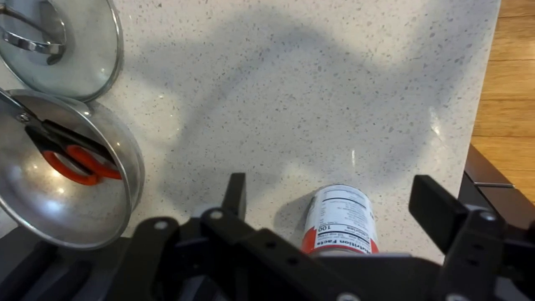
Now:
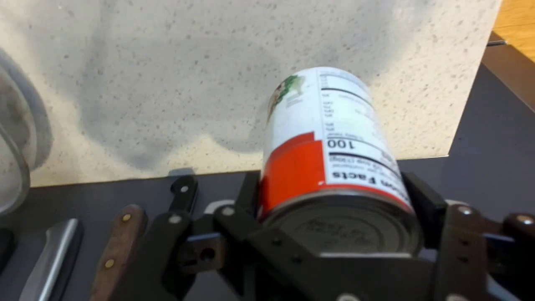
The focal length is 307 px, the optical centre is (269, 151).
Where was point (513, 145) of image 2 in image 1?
hidden
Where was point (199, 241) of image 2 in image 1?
on the gripper
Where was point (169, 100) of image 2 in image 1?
hidden
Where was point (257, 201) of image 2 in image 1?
moved
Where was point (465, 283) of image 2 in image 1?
on the gripper
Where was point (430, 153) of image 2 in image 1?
hidden
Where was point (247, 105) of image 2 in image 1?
[282, 201]
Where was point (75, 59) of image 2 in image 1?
[177, 152]
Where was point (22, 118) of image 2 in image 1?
[136, 184]
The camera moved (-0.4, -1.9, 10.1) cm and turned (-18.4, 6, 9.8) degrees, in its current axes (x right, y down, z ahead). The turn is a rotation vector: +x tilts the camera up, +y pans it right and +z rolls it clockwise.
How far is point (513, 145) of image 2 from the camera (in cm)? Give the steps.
Match in image 1: hidden, so can't triangulate
Depth by eye ≈ 31.1 cm
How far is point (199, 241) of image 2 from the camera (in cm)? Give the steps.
Match in image 1: it moves with the camera, so can't triangulate
Depth by eye ≈ 11.1 cm
